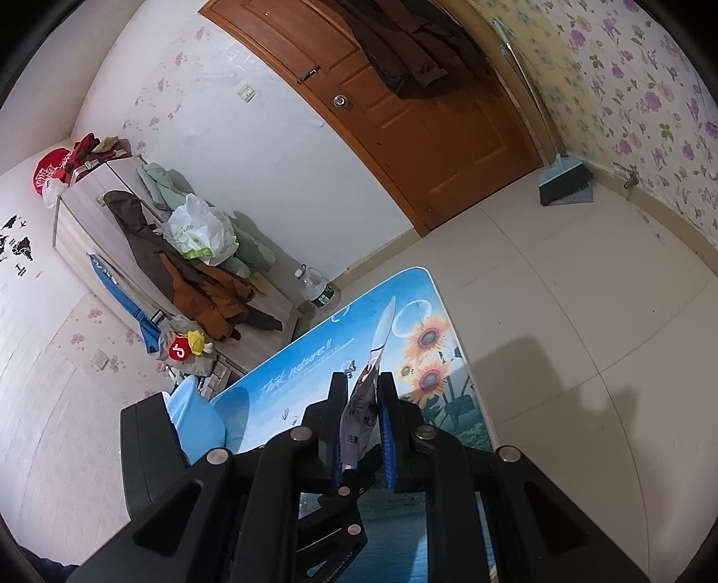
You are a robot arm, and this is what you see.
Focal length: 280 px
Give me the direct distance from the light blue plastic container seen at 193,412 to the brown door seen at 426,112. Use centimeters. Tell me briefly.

Roughly 150.6cm in a straight line.

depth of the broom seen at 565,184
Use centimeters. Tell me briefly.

It's 87.3cm away.

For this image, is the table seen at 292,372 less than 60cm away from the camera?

yes

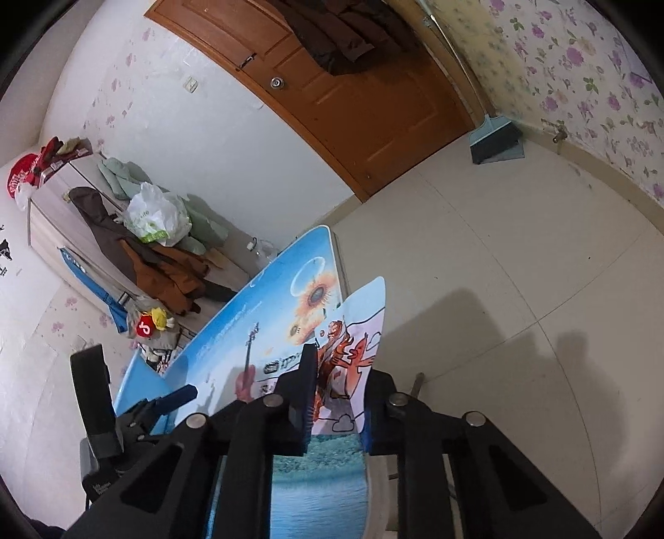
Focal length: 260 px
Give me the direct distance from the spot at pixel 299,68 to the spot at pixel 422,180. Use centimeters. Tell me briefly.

Roughly 92.2cm in a straight line.

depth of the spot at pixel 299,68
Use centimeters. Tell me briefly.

It's 96.8cm away.

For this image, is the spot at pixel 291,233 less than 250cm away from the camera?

yes

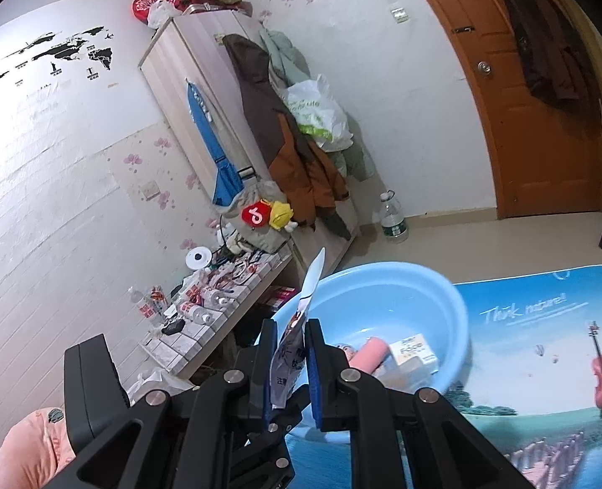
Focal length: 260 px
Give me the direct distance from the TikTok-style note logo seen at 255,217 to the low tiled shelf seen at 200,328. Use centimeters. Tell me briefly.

Roughly 49.6cm in a straight line.

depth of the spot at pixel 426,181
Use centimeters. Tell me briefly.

It's 142.9cm away.

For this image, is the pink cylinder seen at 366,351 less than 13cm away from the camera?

no

